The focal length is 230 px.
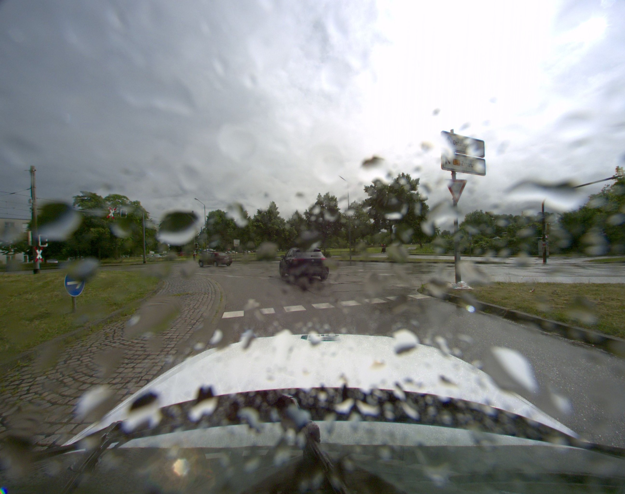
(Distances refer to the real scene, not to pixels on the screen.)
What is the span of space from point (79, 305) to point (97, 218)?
44.0 meters

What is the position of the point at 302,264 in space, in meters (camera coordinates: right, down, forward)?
(-0.62, 0.80, 9.93)

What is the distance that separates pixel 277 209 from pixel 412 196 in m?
22.3

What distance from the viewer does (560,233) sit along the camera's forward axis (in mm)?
24599

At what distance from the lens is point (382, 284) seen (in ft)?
30.1

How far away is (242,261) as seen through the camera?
37.1 m

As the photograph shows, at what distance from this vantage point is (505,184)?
6.76m

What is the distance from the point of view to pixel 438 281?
9.56 m

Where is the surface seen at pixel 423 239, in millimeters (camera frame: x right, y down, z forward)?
(24615, -1482, 53922)

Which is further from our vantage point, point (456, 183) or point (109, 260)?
point (109, 260)

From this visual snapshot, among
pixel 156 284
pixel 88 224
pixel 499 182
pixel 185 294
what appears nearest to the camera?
pixel 499 182

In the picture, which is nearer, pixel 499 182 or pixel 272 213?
pixel 499 182

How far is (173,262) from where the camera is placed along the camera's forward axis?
42.5m

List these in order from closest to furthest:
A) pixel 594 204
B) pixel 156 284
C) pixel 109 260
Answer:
pixel 156 284 < pixel 594 204 < pixel 109 260

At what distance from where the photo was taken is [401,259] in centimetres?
2558

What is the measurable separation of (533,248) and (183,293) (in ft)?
109

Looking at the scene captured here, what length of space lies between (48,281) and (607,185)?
48.3m

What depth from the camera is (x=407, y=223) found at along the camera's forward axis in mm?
24270

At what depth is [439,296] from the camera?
685 centimetres

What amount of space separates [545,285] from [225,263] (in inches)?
870

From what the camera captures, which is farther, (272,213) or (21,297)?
(272,213)

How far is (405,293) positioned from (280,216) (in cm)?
3389

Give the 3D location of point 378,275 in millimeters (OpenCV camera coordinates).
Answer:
(3342, 1582, 12685)
